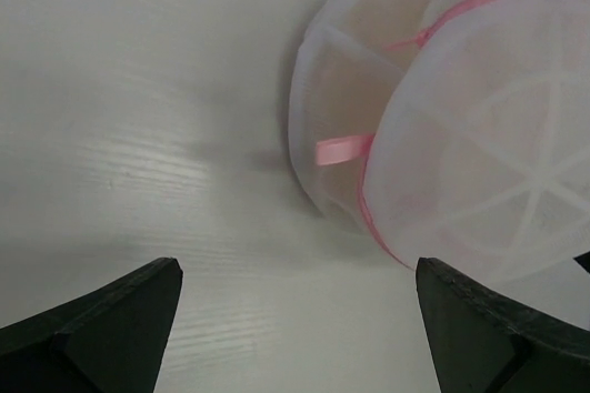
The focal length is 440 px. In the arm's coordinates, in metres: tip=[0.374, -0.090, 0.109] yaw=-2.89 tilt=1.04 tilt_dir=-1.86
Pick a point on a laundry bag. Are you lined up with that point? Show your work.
Laundry bag: pixel (515, 152)
Where the gripper would land if lowered vertically: (182, 242)
Error right in the image ≈ 0.096 m
Error up in the image ≈ 0.041 m
Image right, in the arm's axes = (cos(yaw), sin(yaw)) = (cos(-2.89), sin(-2.89)) = (-0.969, -0.249)
Image up, in the arm's axes = (-sin(yaw), cos(yaw)) = (0.249, -0.969)
Move = error right × image right + error up × image up = 0.096 × (-0.969, -0.249) + 0.041 × (0.249, -0.969) = (-0.083, -0.064) m
Target = tip + move = (0.374, -0.090) + (-0.083, -0.064) = (0.291, -0.154) m
Distance to move = √((-0.083)² + (-0.064)²) = 0.105 m
Lined up (within 0.02 m)? 0.105 ≥ 0.02, so no
